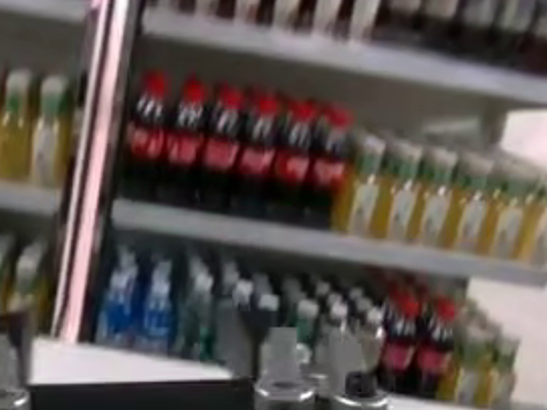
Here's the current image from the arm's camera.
The picture puts pixel (418,104) at a depth of 169 centimetres.
Pixel (291,194) lies at roughly 134 centimetres from the camera.
In this photo, of pixel (380,374) and pixel (89,170), the more distant one is pixel (380,374).
